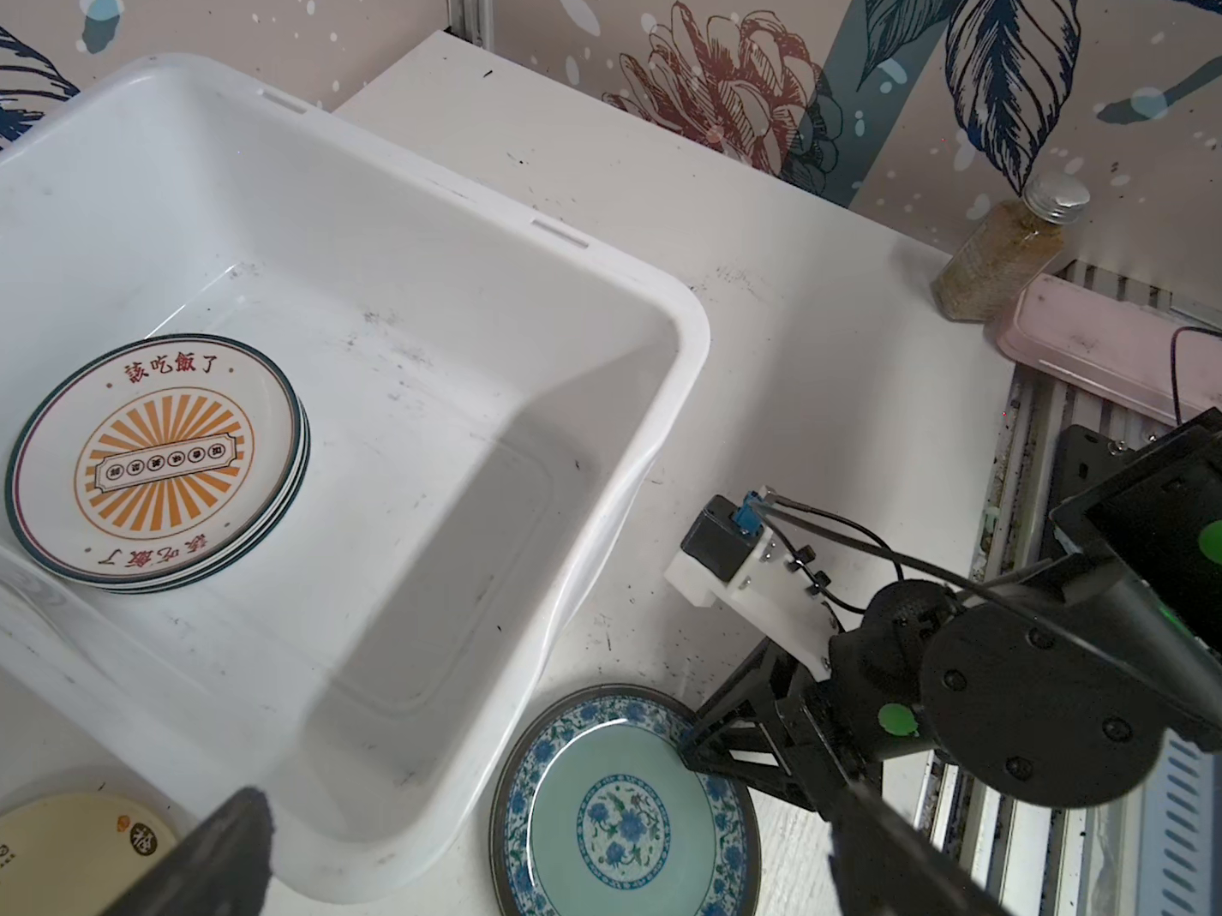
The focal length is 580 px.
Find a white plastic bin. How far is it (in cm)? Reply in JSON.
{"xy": [488, 353], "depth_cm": 43.8}
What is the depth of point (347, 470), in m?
0.43
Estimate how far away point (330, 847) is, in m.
0.20
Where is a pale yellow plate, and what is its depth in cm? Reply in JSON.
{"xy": [31, 877], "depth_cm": 30.7}
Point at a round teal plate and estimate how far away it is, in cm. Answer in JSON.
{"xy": [625, 839], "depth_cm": 33.4}
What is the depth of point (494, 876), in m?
0.32
